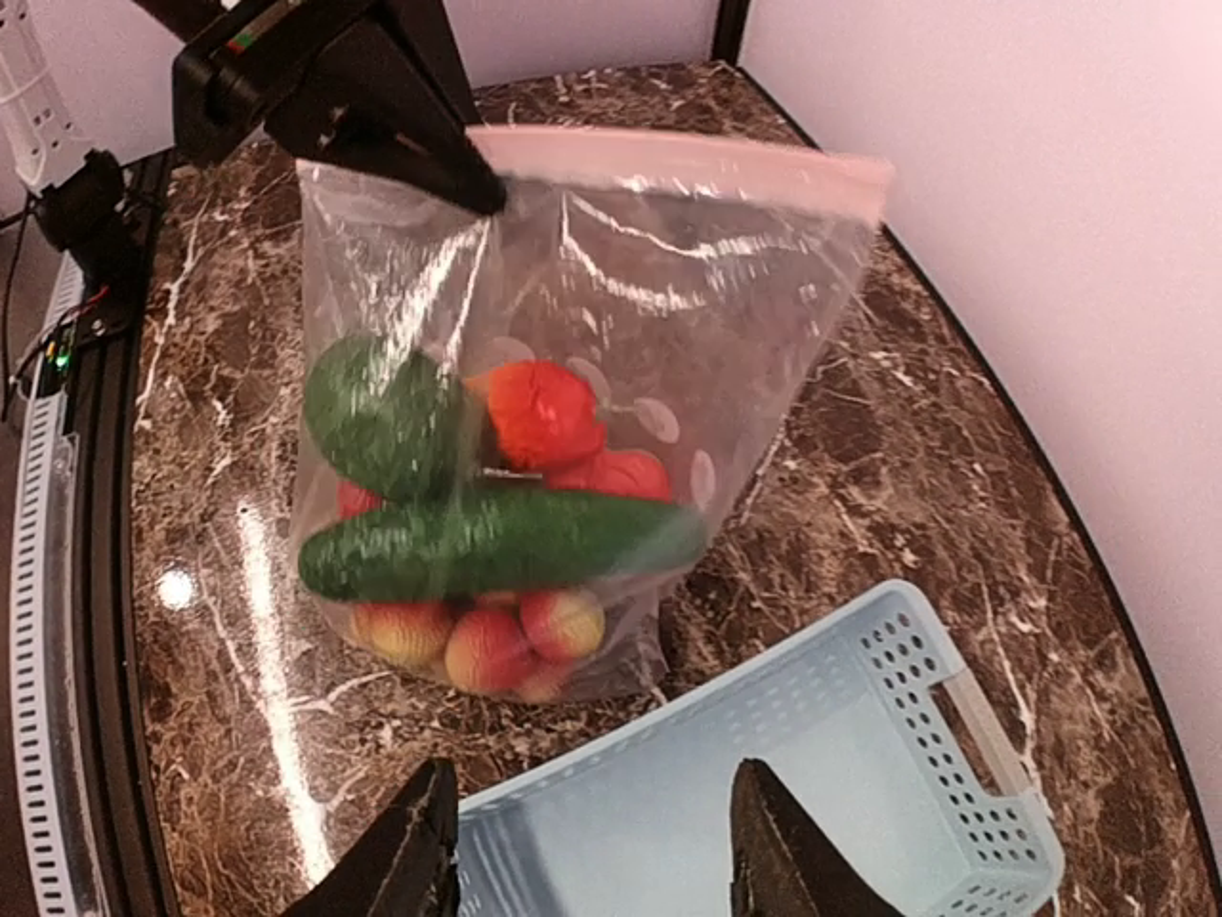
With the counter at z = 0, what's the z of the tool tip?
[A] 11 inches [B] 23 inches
A
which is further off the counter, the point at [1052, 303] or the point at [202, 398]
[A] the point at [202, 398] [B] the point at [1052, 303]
B
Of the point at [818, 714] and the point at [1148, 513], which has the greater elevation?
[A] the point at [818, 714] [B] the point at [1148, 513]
B
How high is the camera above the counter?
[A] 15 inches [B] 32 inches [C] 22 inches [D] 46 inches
A
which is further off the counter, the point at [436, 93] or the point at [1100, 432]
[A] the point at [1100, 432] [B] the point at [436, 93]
B
